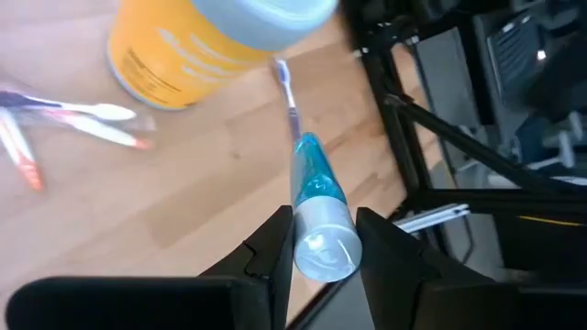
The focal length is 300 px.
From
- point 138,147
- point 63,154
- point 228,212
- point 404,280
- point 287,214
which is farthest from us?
point 228,212

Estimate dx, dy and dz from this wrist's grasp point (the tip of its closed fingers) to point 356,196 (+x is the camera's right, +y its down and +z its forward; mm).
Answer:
(92, 30, 399)

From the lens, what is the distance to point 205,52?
18.6cm

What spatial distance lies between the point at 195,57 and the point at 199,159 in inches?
6.47

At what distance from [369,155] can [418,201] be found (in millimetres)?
150

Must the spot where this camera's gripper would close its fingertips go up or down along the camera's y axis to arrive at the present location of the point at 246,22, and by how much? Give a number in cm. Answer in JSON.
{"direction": "up", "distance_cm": 9.5}

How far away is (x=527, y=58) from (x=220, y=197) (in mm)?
1053

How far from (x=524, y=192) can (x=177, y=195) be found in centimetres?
49.9

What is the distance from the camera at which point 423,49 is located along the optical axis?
225.4cm

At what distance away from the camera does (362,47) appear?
512mm

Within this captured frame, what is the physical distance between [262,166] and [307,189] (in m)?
0.281

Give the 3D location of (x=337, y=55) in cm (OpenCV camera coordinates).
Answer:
(7.0, -18.9, 49.8)

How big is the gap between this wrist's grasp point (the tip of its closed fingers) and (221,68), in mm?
142

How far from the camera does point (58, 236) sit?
0.255 metres

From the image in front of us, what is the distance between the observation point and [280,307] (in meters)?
0.071

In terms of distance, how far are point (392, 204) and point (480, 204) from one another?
14.7cm

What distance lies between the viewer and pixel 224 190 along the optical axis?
35.6 cm

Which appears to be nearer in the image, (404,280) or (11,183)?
(404,280)

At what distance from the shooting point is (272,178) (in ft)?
1.317

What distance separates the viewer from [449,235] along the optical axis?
0.663 metres

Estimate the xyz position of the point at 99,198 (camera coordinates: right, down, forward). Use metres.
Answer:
(-0.185, 0.029, 0.276)

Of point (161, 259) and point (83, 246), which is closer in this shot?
point (83, 246)

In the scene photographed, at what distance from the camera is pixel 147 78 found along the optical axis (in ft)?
0.818

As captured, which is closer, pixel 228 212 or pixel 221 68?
pixel 221 68

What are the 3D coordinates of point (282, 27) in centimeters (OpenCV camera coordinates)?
(-0.7, -7.6, 16.0)

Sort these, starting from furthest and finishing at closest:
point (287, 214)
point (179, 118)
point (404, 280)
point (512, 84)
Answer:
point (512, 84)
point (179, 118)
point (287, 214)
point (404, 280)

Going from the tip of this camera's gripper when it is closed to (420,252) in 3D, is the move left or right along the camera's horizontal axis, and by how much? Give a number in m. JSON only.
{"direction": "right", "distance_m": 0.020}
